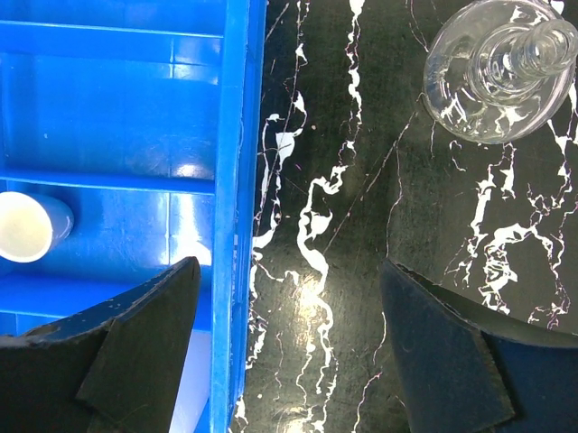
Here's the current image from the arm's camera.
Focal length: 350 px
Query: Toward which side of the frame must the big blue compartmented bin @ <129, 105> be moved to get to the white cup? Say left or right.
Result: left
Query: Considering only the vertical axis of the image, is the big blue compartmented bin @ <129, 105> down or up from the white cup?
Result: up
